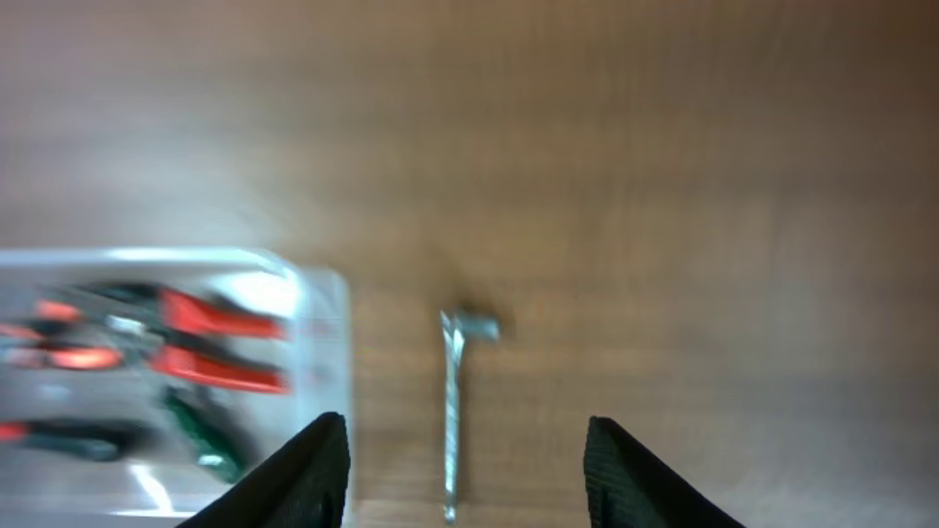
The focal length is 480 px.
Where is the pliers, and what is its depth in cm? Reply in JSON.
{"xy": [157, 321], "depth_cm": 28.2}
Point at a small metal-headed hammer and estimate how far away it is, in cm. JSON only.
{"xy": [464, 324], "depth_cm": 28.6}
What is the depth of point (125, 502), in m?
0.308
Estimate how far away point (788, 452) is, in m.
0.272
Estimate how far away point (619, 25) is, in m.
0.279
